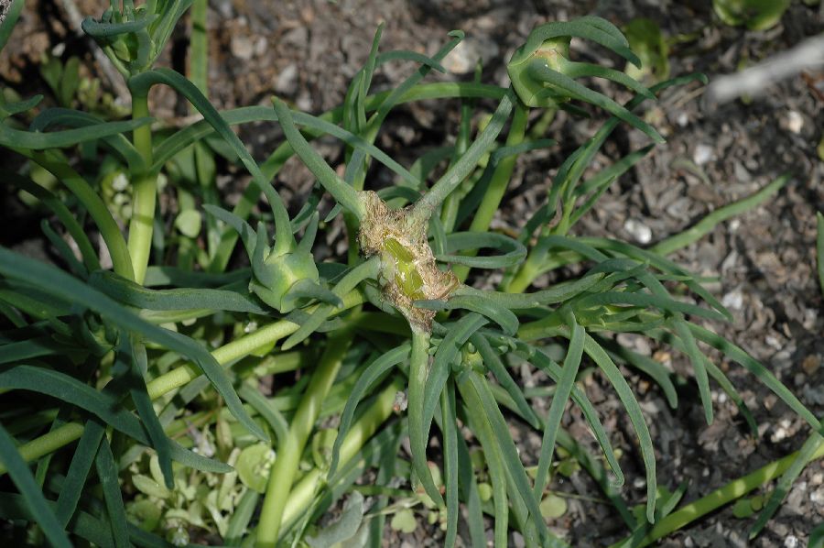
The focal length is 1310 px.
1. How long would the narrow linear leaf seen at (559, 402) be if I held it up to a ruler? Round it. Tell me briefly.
Approximately 5 cm.
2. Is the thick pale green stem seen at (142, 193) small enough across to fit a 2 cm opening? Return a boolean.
True
